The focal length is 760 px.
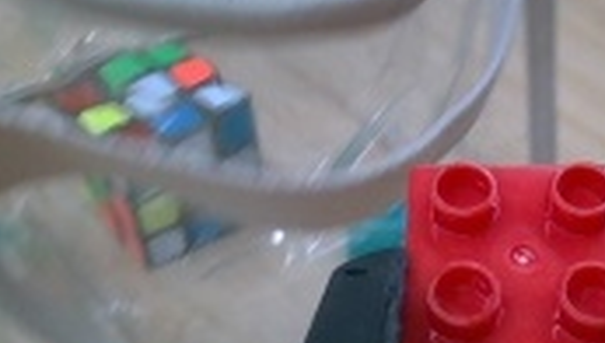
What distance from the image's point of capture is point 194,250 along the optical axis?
327 mm

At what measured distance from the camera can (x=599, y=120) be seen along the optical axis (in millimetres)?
389

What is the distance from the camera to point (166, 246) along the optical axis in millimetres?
318

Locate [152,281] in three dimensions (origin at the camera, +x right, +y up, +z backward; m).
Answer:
(-0.058, -0.044, -0.317)

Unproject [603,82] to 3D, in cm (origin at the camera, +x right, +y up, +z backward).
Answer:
(17.0, 5.2, -41.6)

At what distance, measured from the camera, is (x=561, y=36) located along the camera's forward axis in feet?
1.491

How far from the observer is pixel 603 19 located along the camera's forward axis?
1.538 ft

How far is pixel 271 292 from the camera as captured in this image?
0.309m

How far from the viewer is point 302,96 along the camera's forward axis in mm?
408

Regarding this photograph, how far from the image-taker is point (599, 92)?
40.8 centimetres

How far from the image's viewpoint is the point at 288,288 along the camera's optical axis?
12.18 inches
